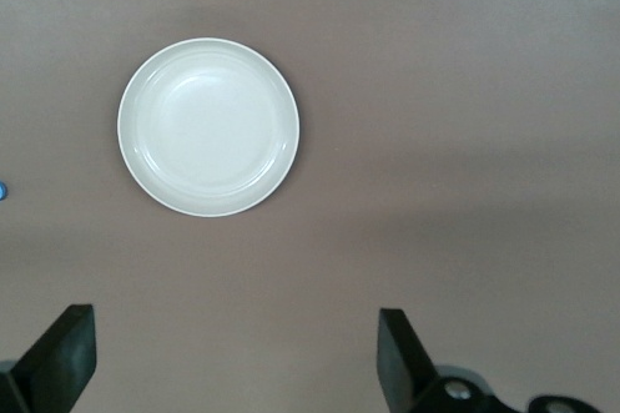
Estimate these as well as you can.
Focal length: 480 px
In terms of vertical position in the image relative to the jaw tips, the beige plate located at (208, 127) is further up.
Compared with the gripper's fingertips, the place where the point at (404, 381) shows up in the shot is lower.
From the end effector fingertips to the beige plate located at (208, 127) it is 15.7 inches.
